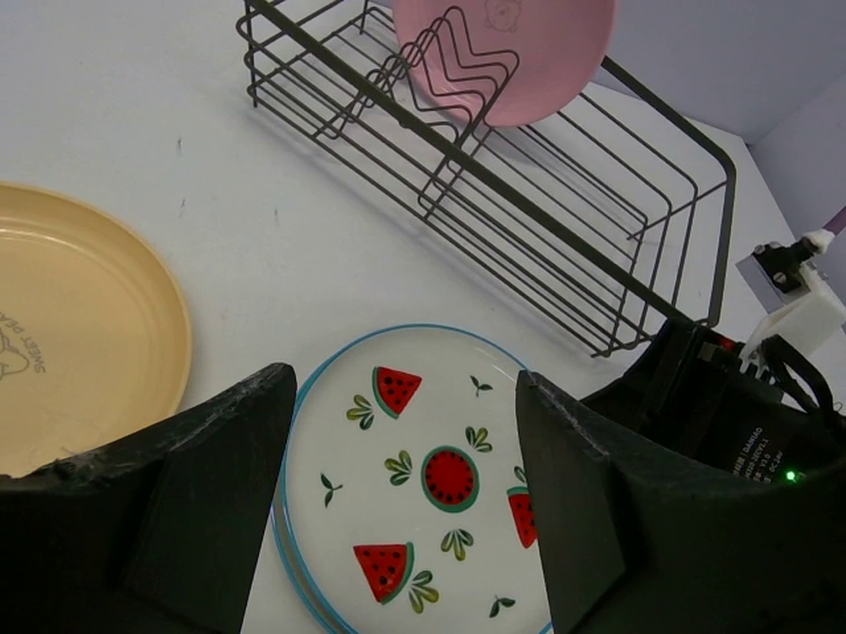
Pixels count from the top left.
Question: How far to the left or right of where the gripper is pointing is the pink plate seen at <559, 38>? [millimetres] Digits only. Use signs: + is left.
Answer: -122

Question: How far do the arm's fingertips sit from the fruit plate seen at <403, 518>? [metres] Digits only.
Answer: 0.192

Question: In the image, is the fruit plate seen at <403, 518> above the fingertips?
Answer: no

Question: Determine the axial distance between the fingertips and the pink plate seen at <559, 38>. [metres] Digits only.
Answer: 0.397

